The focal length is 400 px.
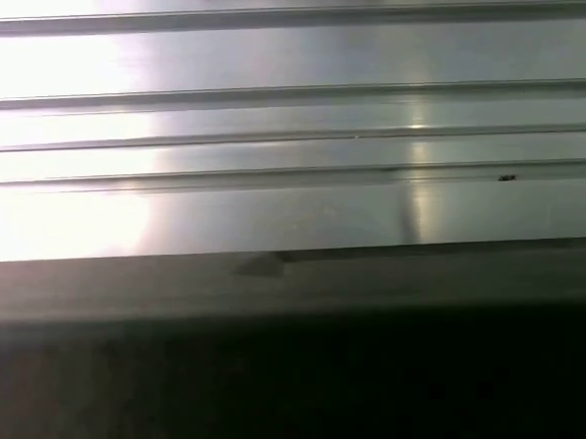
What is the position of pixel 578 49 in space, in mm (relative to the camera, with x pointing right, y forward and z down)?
(138, 197, -82)

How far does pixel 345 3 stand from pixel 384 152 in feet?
0.248

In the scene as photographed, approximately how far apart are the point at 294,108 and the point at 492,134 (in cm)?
9.9

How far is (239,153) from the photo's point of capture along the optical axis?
0.650 ft

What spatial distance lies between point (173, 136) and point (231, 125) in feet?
0.096

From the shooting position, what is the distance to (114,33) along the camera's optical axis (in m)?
0.192

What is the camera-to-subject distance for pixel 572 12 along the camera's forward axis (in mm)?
197

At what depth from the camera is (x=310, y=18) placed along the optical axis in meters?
0.195

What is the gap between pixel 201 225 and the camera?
7.90 inches

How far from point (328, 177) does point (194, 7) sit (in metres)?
0.106

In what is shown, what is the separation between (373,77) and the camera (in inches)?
7.68

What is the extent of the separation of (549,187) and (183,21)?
0.660ft

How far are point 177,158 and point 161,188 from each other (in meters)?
0.017

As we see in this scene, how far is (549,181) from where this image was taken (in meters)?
0.204

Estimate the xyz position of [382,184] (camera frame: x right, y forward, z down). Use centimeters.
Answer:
(4.5, 20.3, -1.7)

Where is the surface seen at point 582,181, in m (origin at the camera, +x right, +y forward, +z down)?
(0.147, 0.204, -0.019)

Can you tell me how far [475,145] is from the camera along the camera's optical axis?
0.201 metres

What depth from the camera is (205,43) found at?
0.193m
